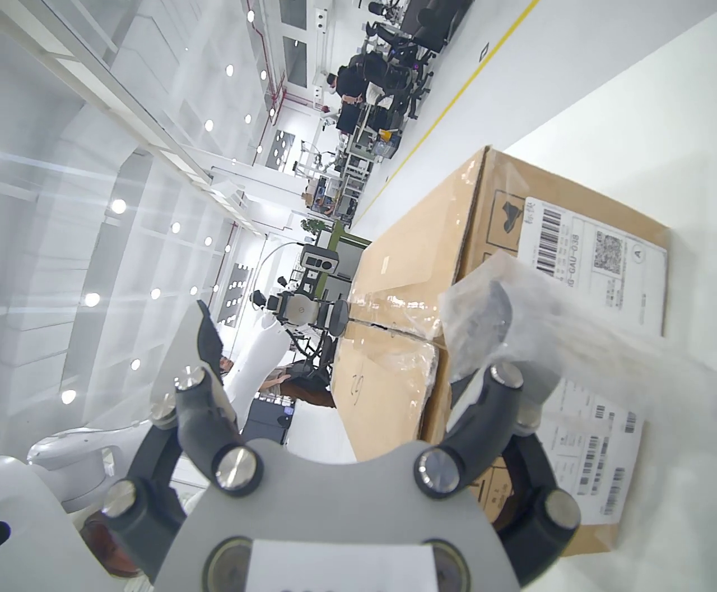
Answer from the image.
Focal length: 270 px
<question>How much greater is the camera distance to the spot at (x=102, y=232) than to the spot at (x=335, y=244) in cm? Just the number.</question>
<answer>200.6</answer>
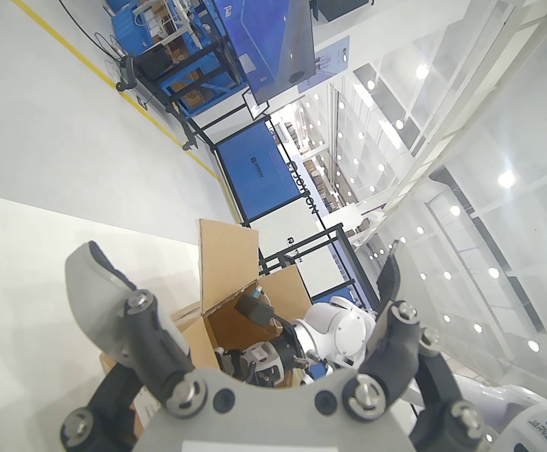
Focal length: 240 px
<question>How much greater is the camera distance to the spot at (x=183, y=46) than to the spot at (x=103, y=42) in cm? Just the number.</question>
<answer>55.3</answer>
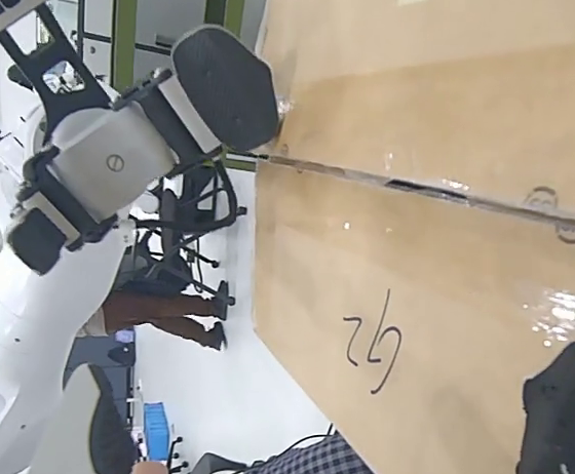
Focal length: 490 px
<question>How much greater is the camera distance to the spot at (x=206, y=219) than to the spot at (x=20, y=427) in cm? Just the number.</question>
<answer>293.7</answer>
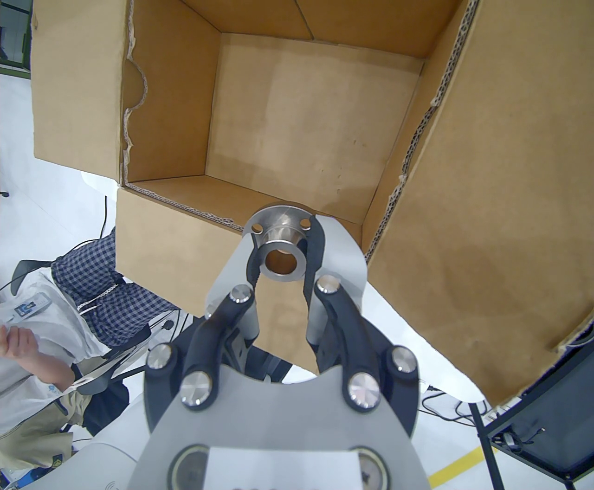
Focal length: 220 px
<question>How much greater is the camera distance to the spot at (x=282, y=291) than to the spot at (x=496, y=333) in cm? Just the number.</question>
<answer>12.0</answer>
